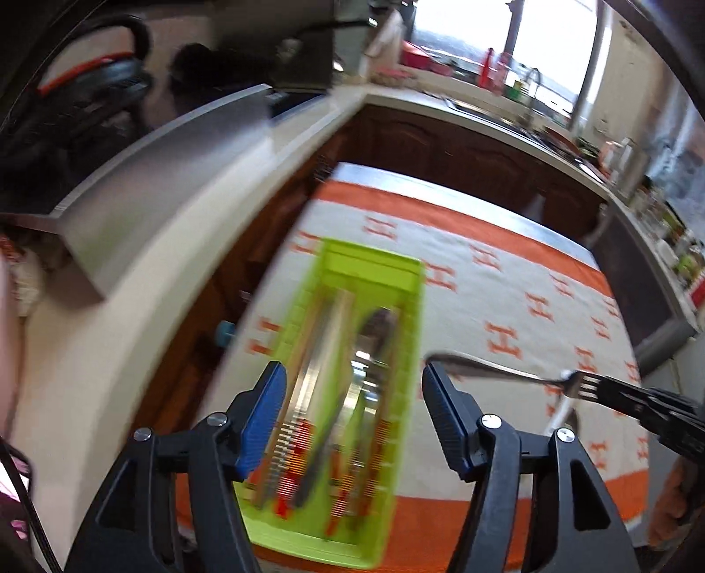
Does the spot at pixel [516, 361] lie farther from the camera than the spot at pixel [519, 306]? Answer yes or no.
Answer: no
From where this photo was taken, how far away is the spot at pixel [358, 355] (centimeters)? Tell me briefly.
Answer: Approximately 24.7 cm.
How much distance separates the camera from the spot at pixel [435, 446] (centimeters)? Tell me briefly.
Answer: 21.5 cm from the camera.
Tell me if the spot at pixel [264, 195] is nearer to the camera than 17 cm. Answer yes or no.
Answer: no
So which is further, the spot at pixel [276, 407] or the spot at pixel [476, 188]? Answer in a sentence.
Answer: The spot at pixel [476, 188] is the more distant one.
